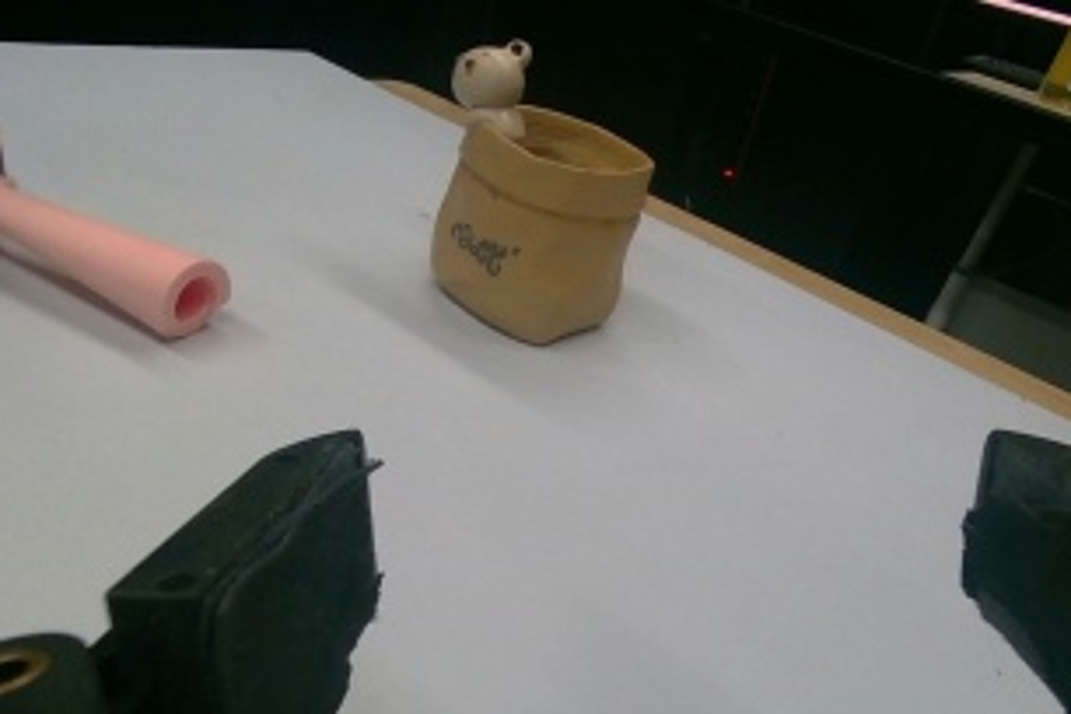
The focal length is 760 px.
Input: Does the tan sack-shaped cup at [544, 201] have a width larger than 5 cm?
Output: Yes
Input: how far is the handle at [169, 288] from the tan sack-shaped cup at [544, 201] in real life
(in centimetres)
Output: Estimated: 13.0 cm.
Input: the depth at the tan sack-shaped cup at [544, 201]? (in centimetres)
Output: Its depth is about 28.4 cm.
